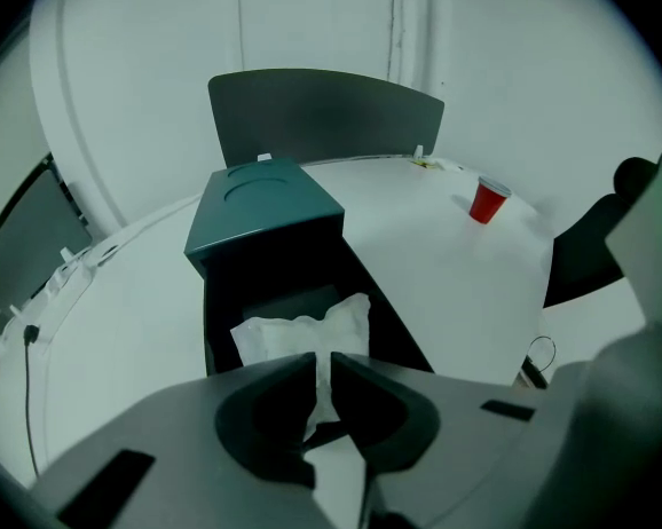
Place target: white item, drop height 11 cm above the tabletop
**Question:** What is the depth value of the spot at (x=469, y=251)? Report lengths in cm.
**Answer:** Roughly 23.6 cm from the viewpoint.

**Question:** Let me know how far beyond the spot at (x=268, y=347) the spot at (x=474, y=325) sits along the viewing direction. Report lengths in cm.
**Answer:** 3.5 cm, approximately.

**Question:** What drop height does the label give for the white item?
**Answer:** 11 cm

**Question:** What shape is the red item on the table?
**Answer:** A tapered cup shape

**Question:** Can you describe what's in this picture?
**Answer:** A dark gripper holds something white and soft-looking over an open black and teal container on a white table, with a red cup and dark chairs or panels around it.

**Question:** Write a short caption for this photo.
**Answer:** A gripper holds a crumpled white item by an open container on a white table.

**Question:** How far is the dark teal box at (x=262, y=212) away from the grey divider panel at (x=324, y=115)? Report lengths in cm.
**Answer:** It comes to 40.1 cm.

